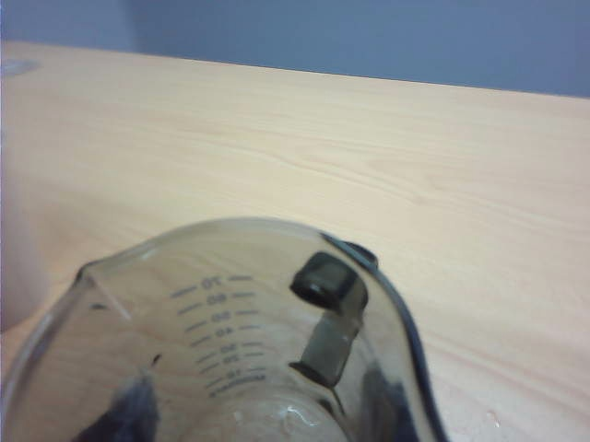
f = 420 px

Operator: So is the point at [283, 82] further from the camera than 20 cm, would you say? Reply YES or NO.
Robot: YES
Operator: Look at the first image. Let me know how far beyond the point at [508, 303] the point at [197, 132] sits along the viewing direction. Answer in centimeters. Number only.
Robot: 20
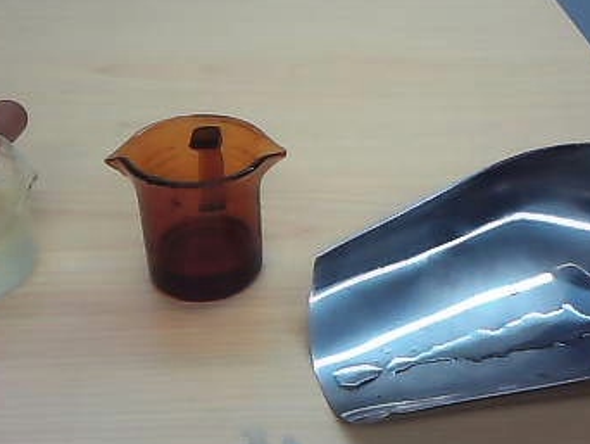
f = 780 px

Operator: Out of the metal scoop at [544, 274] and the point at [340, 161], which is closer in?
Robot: metal scoop at [544, 274]
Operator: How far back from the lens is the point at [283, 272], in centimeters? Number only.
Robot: 36
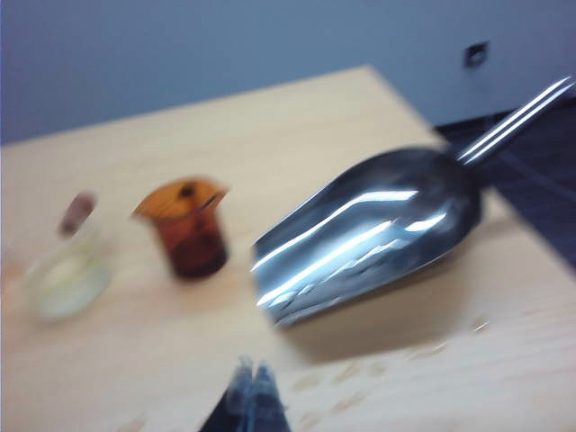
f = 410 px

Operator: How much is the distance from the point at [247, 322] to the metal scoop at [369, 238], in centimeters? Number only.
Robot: 11
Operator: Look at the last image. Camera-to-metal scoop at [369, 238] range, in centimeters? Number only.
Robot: 30
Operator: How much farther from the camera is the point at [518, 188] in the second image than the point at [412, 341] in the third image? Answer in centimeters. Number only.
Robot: 9
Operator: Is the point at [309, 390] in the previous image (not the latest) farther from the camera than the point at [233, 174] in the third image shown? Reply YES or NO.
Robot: NO
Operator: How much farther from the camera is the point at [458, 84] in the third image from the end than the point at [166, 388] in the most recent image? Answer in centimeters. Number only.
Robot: 22
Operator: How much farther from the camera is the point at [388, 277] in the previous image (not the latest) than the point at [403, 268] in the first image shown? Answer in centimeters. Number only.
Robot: 8
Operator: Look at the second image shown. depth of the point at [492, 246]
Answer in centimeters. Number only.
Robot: 33
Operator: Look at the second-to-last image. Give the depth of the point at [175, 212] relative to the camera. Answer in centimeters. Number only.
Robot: 32
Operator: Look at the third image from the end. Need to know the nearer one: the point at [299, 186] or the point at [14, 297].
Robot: point at [14, 297]
